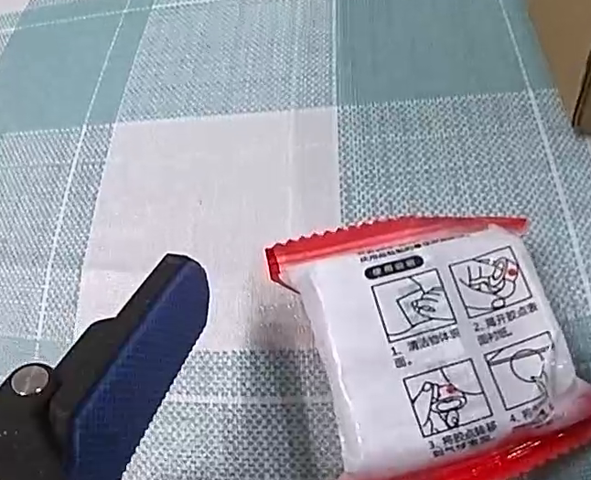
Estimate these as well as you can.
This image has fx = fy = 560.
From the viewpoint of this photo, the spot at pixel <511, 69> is 180 mm away.
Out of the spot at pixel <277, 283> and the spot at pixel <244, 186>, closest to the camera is the spot at pixel <277, 283>.
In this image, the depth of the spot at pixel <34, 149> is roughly 203 mm.
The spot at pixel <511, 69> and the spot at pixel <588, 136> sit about 38 mm from each other.
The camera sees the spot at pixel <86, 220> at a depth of 184 mm.
